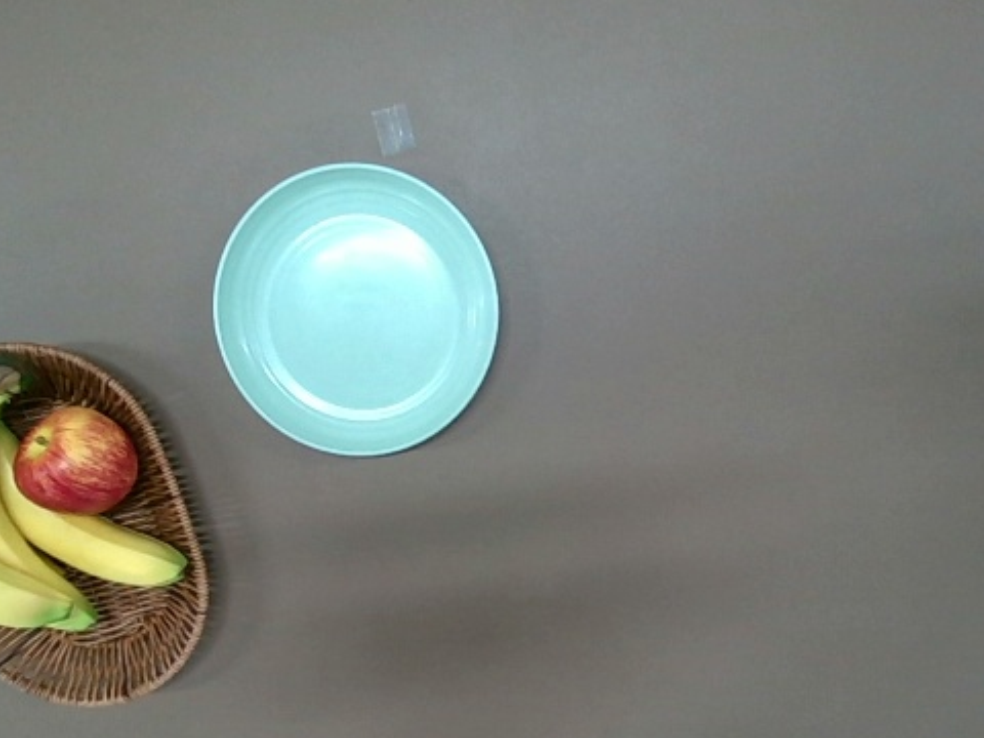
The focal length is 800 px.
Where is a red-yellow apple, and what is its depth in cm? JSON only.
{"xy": [74, 466], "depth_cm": 52.2}
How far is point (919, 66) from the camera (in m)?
0.519
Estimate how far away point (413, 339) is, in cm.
56.3
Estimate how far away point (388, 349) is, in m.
0.565
